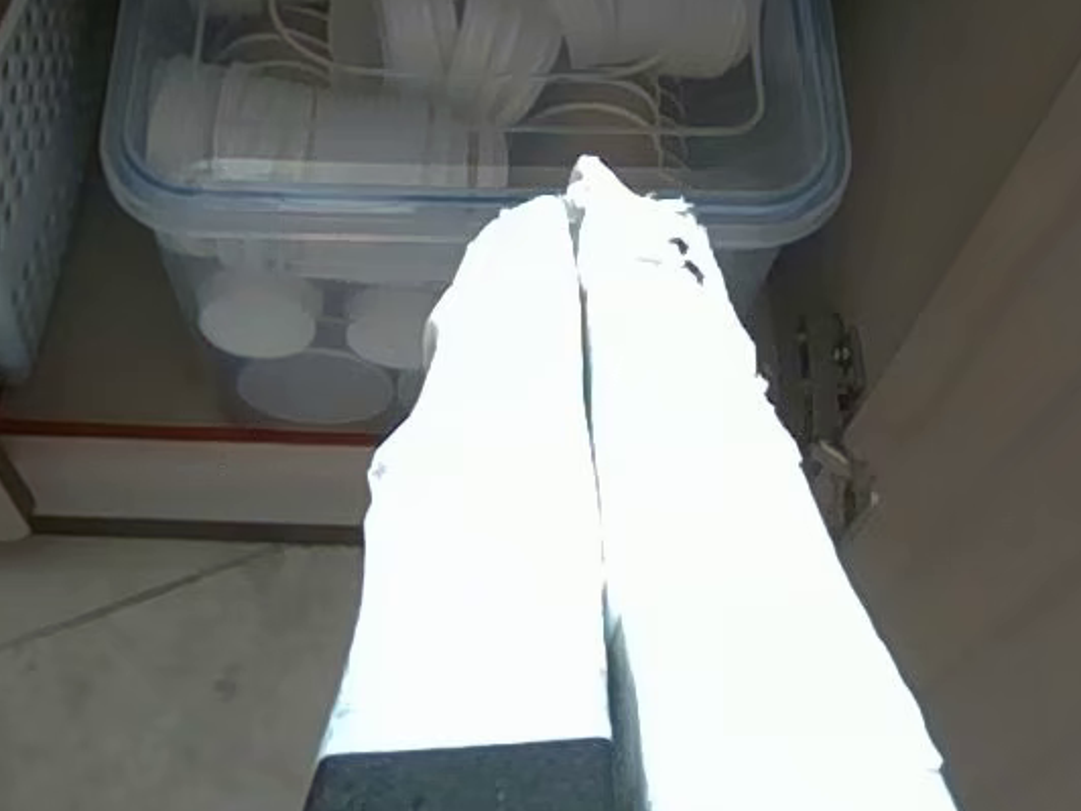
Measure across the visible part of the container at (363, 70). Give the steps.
True size ≈ 30.7 cm
Endpoints: (111, 90), (832, 33)
Size in pixels = √((832 - 111)² + (90 - 33)²) = 723 px
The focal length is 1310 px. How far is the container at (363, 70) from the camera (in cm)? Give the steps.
Depth = focal length · true size / size in pixels = 1310 · 30.7 / 723 = 55.6 cm
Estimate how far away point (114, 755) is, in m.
0.69
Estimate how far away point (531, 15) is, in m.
0.59
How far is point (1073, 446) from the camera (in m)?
0.39
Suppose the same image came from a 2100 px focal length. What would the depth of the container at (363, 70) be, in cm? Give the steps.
Depth = focal length · true size / size in pixels = 2100 · 30.7 / 723 = 89.2 cm
